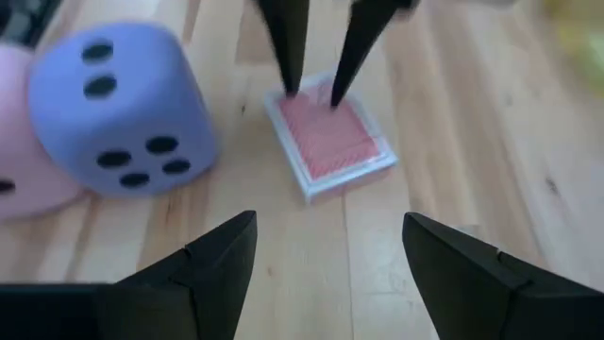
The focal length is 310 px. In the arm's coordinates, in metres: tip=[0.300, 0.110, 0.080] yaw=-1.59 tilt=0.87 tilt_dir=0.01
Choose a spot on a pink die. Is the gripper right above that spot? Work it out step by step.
Pink die: at (39, 188)
Going straight down, the gripper lands at: (323, 273)
Error right in the image ≈ -0.171 m
Error up in the image ≈ 0.043 m
Image right, in the arm's axes = (cos(yaw), sin(yaw)) = (cos(-1.59), sin(-1.59)) = (-0.019, -1.000)
Image up, in the arm's axes = (-sin(yaw), cos(yaw)) = (1.000, -0.019)
Move = error right · image right + error up · image up = -0.171 · (-0.019, -1.000) + 0.043 · (1.000, -0.019) = (0.046, 0.170) m
New position = tip + move = (0.300, 0.110) + (0.046, 0.170) = (0.346, 0.280) m
Distance to move = √(0.046² + 0.170²) = 0.176 m
Lined up (within 0.02 m)? 0.176 ≥ 0.02, so no
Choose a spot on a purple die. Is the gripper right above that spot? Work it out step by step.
Purple die: at (120, 119)
Going straight down, the gripper lands at: (323, 273)
Error right in the image ≈ -0.101 m
Error up in the image ≈ 0.058 m
Image right, in the arm's axes = (cos(yaw), sin(yaw)) = (cos(-1.59), sin(-1.59)) = (-0.019, -1.000)
Image up, in the arm's axes = (-sin(yaw), cos(yaw)) = (1.000, -0.019)
Move = error right · image right + error up · image up = -0.101 · (-0.019, -1.000) + 0.058 · (1.000, -0.019) = (0.060, 0.100) m
New position = tip + move = (0.300, 0.110) + (0.060, 0.100) = (0.360, 0.210) m
Distance to move = √(0.060² + 0.100²) = 0.117 m
Lined up (within 0.02 m)? 0.117 ≥ 0.02, so no
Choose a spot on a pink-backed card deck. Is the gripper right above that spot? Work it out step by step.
Pink-backed card deck: at (338, 151)
Going straight down, the gripper lands at: (323, 273)
Error right in the image ≈ 0.012 m
Error up in the image ≈ 0.078 m
Image right, in the arm's axes = (cos(yaw), sin(yaw)) = (cos(-1.59), sin(-1.59)) = (-0.019, -1.000)
Image up, in the arm's axes = (-sin(yaw), cos(yaw)) = (1.000, -0.019)
Move = error right · image right + error up · image up = 0.012 · (-0.019, -1.000) + 0.078 · (1.000, -0.019) = (0.078, -0.013) m
New position = tip + move = (0.300, 0.110) + (0.078, -0.013) = (0.378, 0.097) m
Distance to move = √(0.078² + (-0.013)²) = 0.079 m
Lined up (within 0.02 m)? 0.079 ≥ 0.02, so no
